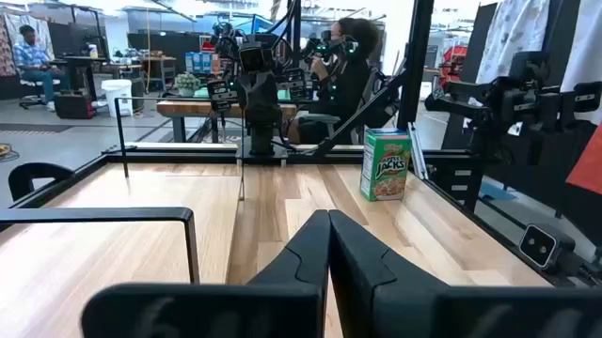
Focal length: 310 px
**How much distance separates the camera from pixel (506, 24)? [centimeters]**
308.2

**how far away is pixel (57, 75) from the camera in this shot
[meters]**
4.311

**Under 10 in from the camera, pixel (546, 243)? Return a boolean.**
False

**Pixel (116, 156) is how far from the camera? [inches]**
28.2

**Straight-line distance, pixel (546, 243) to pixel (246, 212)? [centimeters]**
46.0

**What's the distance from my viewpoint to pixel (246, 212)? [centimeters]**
52.9

